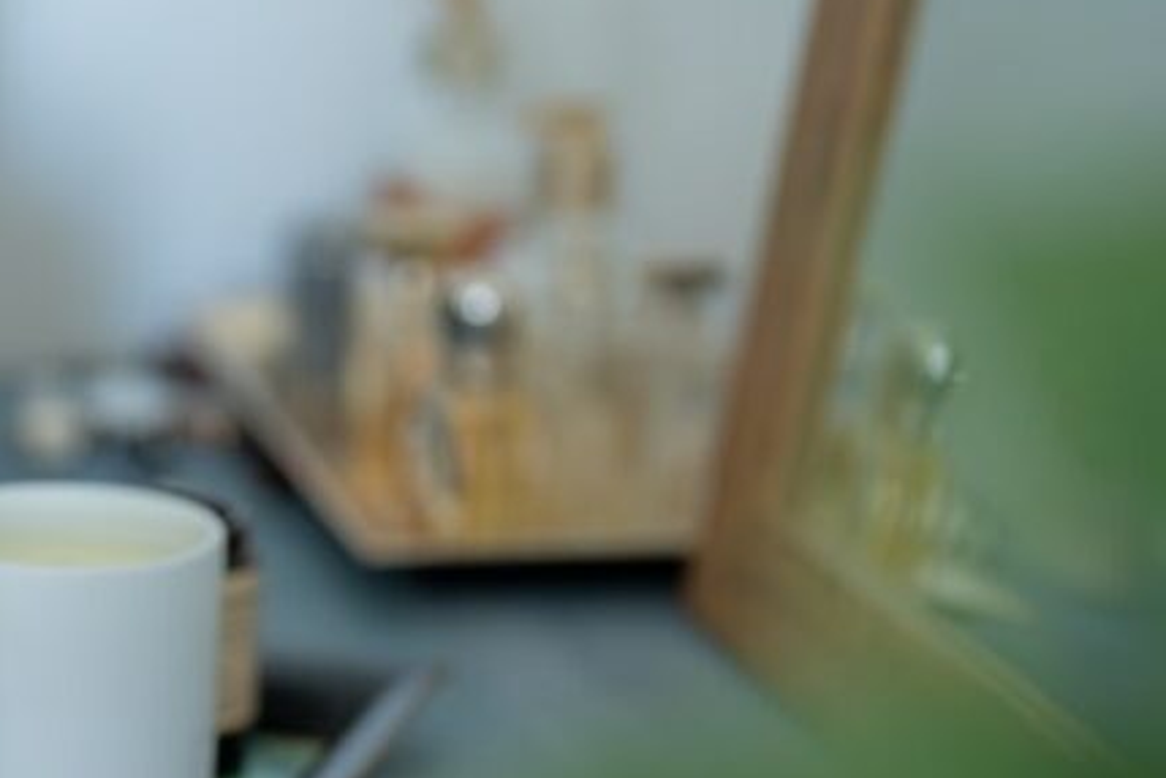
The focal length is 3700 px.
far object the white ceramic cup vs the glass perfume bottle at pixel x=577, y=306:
the glass perfume bottle
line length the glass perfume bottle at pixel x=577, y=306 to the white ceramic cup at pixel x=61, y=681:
0.528 meters
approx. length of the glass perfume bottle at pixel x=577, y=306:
0.152 meters
